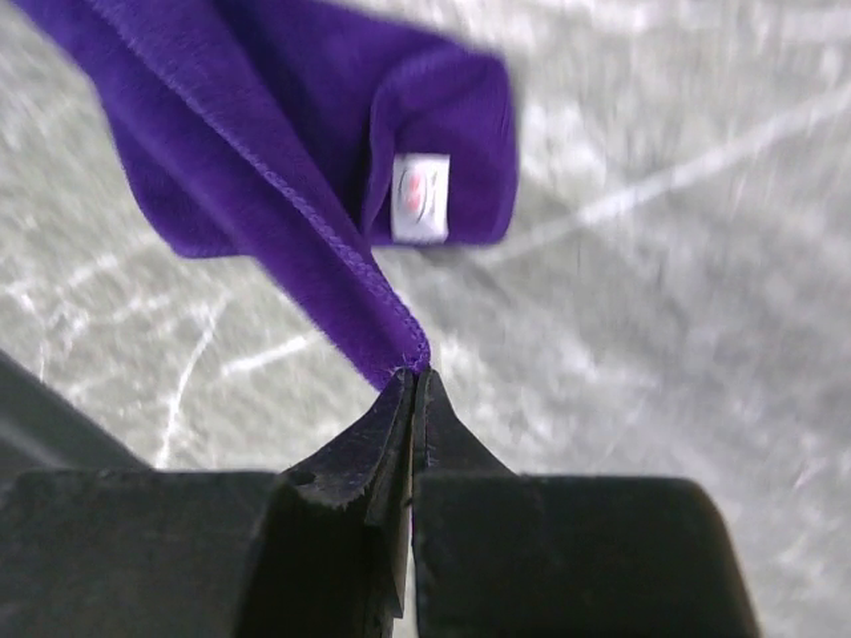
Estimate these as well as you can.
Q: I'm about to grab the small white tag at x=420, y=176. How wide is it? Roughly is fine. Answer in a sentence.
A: Side to side, the width of the small white tag at x=420, y=176 is about 2 centimetres.
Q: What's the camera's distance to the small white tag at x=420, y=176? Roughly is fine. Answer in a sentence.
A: Seen from the camera, the small white tag at x=420, y=176 lies at a depth of 21 centimetres.
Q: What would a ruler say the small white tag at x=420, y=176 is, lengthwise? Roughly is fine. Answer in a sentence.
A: At full length, the small white tag at x=420, y=176 measures close to 4 centimetres.
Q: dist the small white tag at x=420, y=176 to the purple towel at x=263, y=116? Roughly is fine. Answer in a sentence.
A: The segment joining the small white tag at x=420, y=176 and the purple towel at x=263, y=116 has a length of 6 centimetres.
